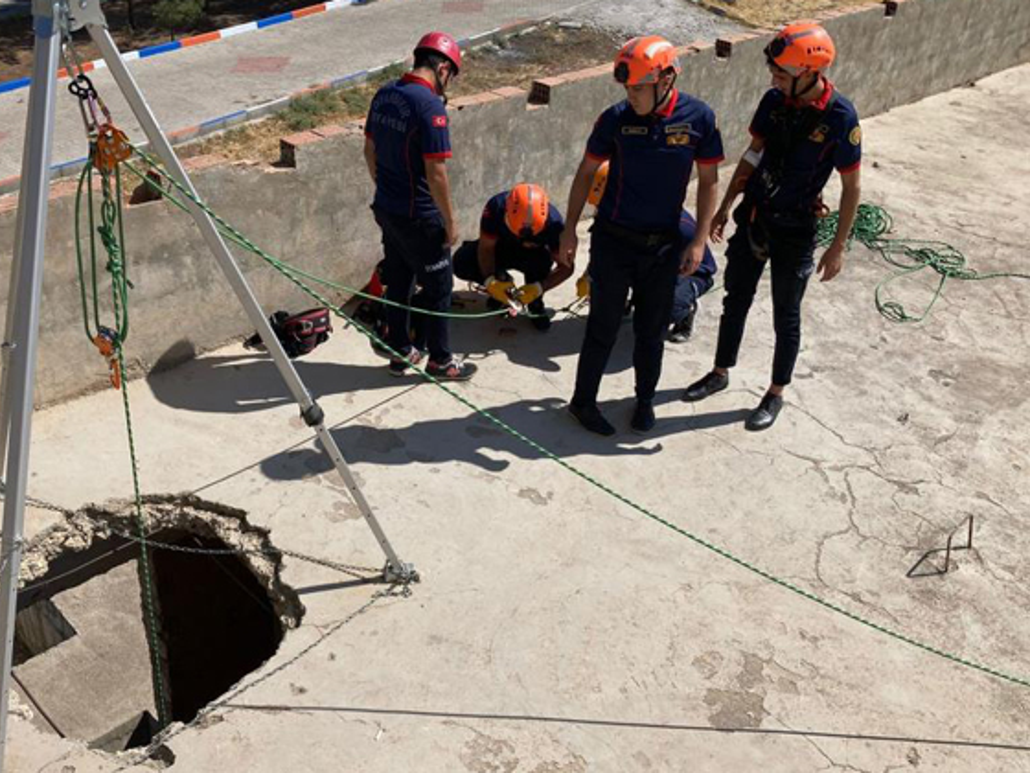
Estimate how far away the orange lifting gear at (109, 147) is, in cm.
346.3
